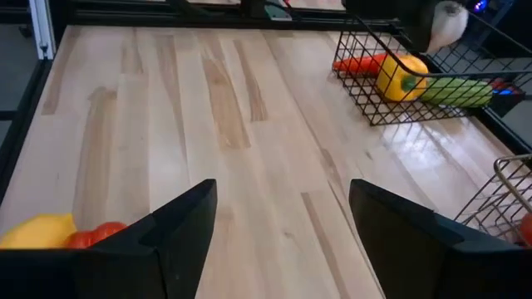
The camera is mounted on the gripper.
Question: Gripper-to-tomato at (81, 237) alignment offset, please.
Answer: Left 15.7 centimetres / down 8.7 centimetres

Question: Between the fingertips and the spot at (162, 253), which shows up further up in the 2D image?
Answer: The fingertips

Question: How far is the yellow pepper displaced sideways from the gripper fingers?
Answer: Right 22.4 centimetres

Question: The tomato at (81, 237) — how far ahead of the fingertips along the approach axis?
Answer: 8.1 centimetres

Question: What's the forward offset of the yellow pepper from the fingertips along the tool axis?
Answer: 37.9 centimetres

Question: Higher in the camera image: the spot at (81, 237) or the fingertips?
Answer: The fingertips

